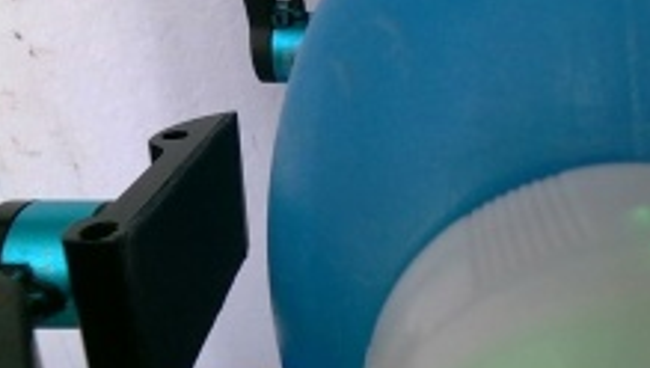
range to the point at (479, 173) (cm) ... 8
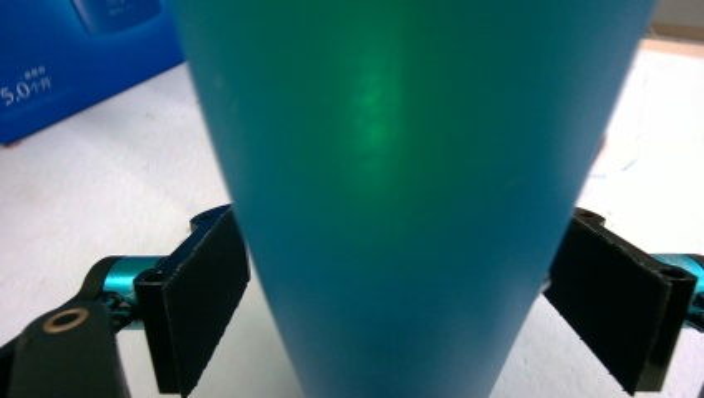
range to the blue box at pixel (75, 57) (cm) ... 28
